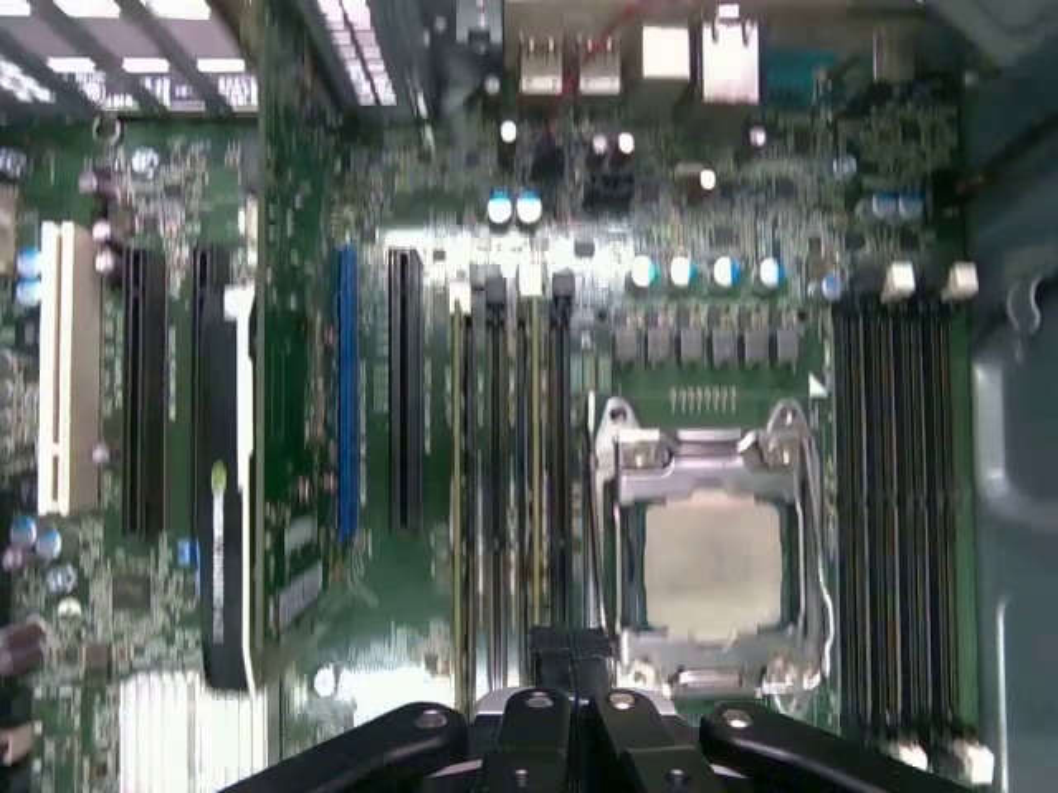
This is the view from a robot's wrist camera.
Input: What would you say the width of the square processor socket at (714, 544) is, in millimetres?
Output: Maybe 44 millimetres.
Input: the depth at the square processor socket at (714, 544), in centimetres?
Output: That's 20.4 centimetres.
